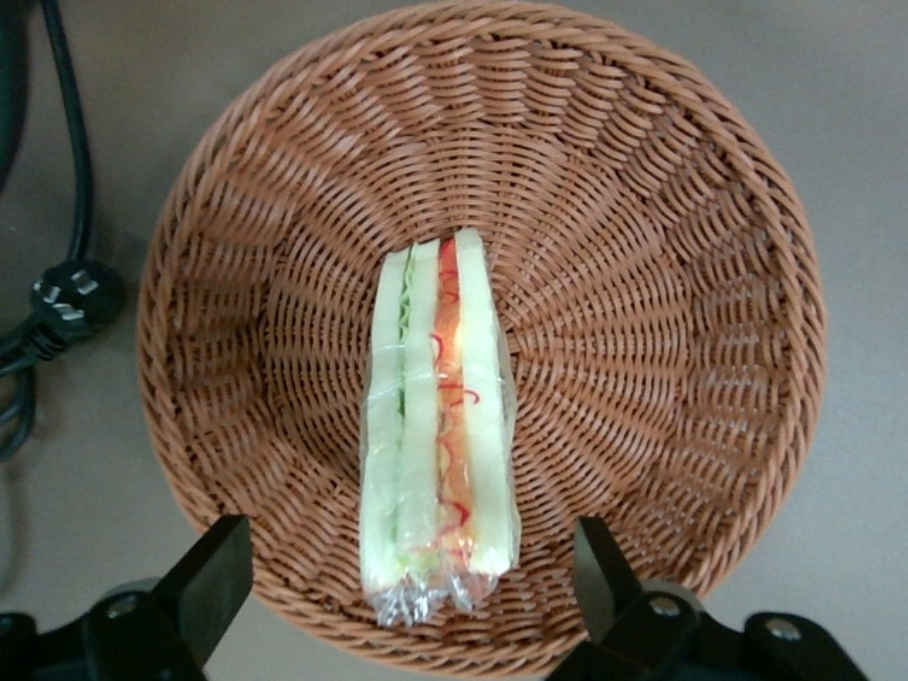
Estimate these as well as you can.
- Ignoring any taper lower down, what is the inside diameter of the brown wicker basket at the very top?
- 27 cm
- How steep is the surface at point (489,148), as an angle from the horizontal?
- 8 deg
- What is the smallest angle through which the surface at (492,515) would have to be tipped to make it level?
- 42 deg
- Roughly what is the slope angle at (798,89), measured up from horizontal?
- 0 deg
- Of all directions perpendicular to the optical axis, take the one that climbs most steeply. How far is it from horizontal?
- 6 deg
